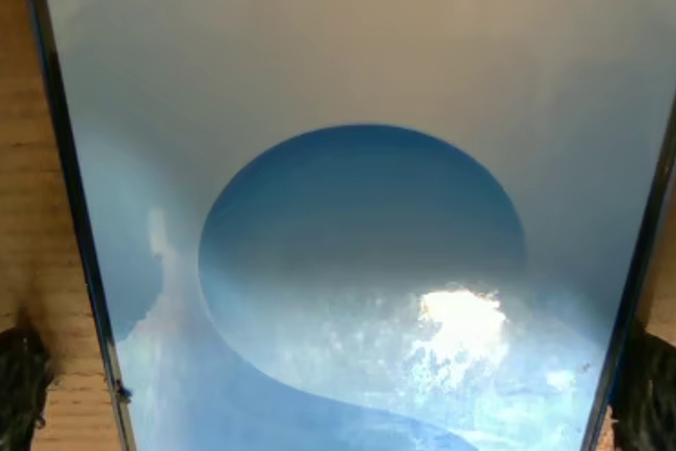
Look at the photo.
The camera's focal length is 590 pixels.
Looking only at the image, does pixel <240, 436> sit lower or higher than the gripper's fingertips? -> Pixel <240, 436> is lower in the image.
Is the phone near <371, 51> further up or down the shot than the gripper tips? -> The phone near <371, 51> is further up in the shot.
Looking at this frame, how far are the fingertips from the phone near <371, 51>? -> About 0.054 meters straight-line.
